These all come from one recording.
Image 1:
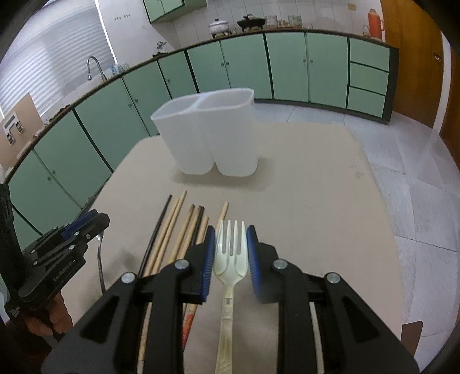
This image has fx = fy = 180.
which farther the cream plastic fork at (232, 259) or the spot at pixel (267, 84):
the spot at pixel (267, 84)
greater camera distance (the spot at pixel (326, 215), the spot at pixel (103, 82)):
the spot at pixel (103, 82)
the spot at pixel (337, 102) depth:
124 cm
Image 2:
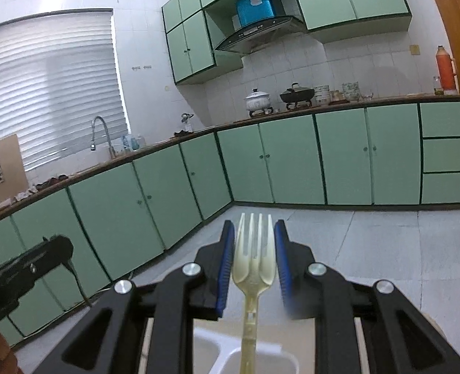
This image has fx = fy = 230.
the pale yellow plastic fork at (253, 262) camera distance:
11 cm
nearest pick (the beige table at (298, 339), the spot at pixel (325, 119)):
the beige table at (298, 339)
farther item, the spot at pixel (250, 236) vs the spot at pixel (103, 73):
the spot at pixel (103, 73)
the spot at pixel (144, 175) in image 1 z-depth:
34 cm
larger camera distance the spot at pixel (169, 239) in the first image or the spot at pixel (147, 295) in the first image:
the spot at pixel (169, 239) in the first image
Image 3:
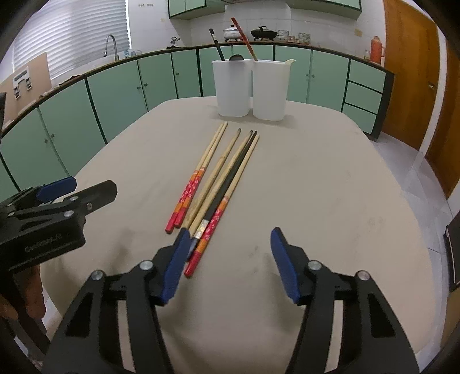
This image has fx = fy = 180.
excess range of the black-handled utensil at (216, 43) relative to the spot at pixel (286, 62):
5 cm
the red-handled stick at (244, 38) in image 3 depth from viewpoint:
22 cm
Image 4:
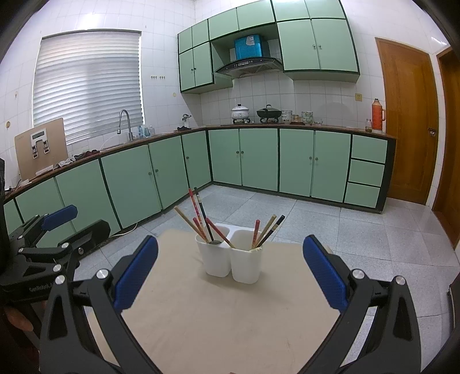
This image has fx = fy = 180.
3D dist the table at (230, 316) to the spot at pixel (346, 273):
33 cm
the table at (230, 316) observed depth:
30 cm
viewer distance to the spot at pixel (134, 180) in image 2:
142 cm
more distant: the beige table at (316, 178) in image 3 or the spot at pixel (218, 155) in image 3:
the spot at pixel (218, 155) in image 3
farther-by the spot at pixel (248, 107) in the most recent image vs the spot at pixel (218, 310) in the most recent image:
194 cm
